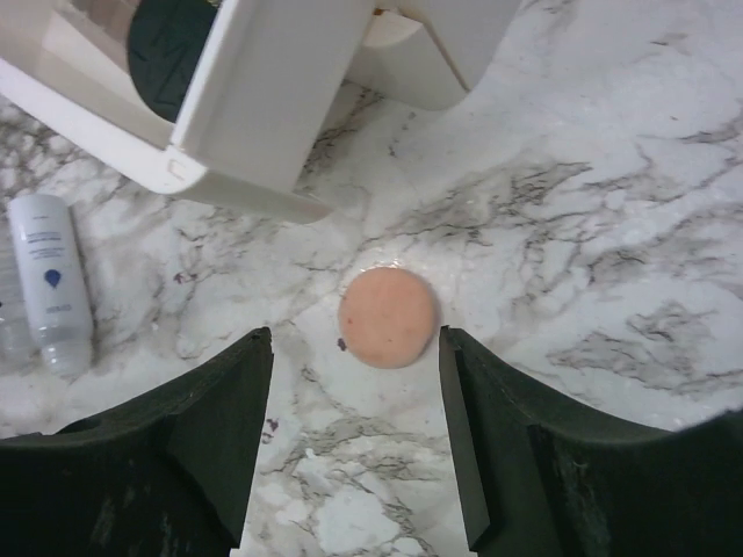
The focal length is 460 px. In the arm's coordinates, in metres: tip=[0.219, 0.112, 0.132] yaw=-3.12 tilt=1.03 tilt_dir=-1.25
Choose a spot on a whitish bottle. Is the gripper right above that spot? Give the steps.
Whitish bottle: at (49, 279)
Going straight down, the gripper lands at: (462, 332)
Offset right in the picture ~ -0.327 m
Offset up in the picture ~ 0.046 m
Picture right, in the arm's axes = (cos(yaw), sin(yaw)) = (cos(-3.12), sin(-3.12)) = (-1.000, -0.022)
Picture up, in the arm's axes = (-sin(yaw), cos(yaw)) = (0.022, -1.000)
Move = offset right * picture right + offset up * picture up = -0.327 * (-1.000, -0.022) + 0.046 * (0.022, -1.000) = (0.328, -0.039) m
Target = tip + move = (0.219, 0.112) + (0.328, -0.039) = (0.547, 0.073) m
Length of the move = sqrt(0.328**2 + (-0.039)**2) = 0.330 m
Lined up (within 0.02 m)? 0.330 >= 0.02, so no
